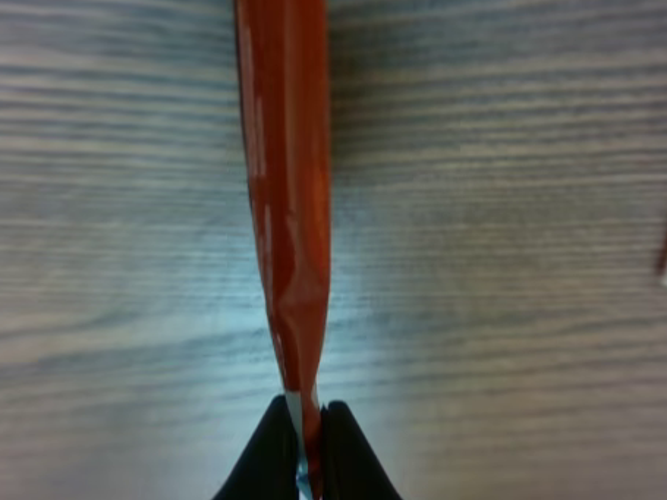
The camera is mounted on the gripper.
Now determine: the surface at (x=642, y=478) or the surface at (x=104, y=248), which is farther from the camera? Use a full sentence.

Given the surface at (x=642, y=478) and the surface at (x=104, y=248), the farther one from the lens is the surface at (x=642, y=478).

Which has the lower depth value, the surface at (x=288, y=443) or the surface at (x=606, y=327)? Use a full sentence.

When the surface at (x=288, y=443) and the surface at (x=606, y=327) are compared by distance to the camera, the closer is the surface at (x=288, y=443).

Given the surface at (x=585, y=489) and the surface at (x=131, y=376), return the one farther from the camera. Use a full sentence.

Given the surface at (x=585, y=489) and the surface at (x=131, y=376), the farther one from the lens is the surface at (x=585, y=489).

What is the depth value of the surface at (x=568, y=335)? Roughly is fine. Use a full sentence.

Seen from the camera, the surface at (x=568, y=335) lies at a depth of 6 inches.

